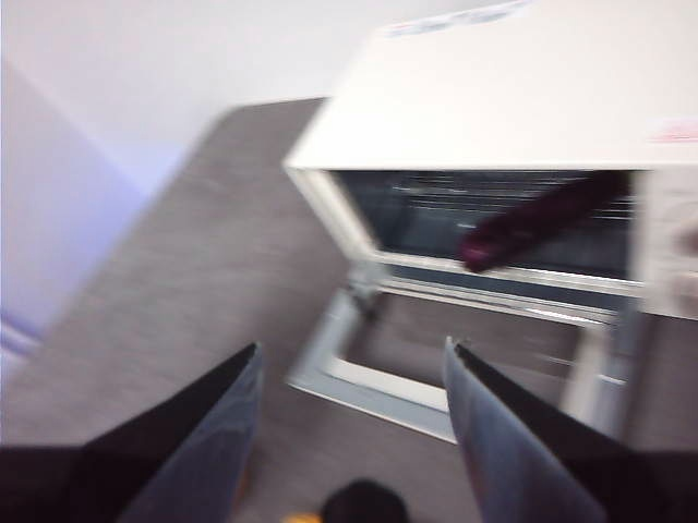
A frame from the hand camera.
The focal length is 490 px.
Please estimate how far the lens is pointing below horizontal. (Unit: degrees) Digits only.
45
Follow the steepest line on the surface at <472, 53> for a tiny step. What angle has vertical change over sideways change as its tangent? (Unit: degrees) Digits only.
2
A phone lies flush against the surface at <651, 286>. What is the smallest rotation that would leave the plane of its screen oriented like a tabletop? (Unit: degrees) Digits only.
90
